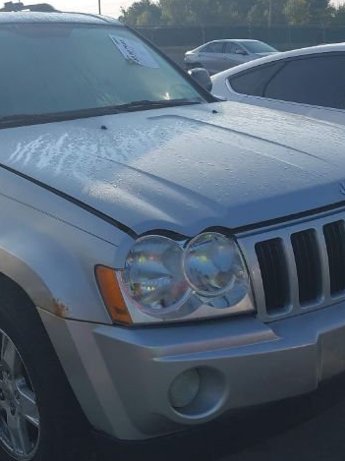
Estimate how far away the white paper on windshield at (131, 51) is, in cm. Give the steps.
Opposite edges: (110, 35), (158, 67)
True size ≈ 33.8 cm
Apparent size = √((158 - 110)² + (67 - 35)²) = 58 px
Focal length ≈ 690 px
Depth = focal length · true size / apparent size = 690 · 33.8 / 58 = 402.1 cm
